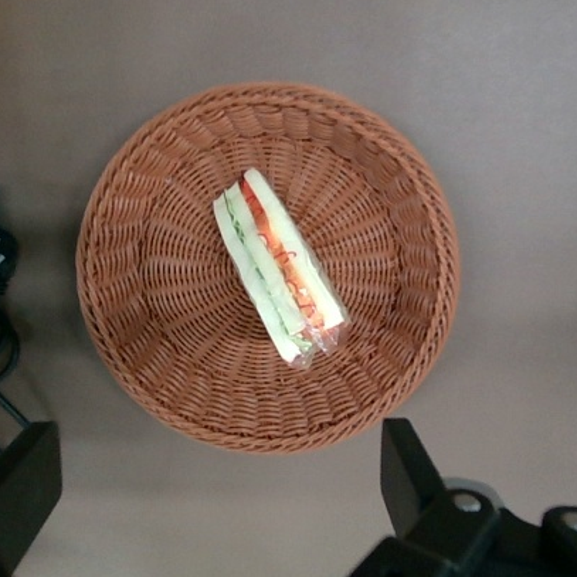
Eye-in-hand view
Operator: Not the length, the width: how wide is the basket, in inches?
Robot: About 11.4 in.
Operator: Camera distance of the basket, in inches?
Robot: About 17.9 in.
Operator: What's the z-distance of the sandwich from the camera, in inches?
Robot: About 14.8 in.
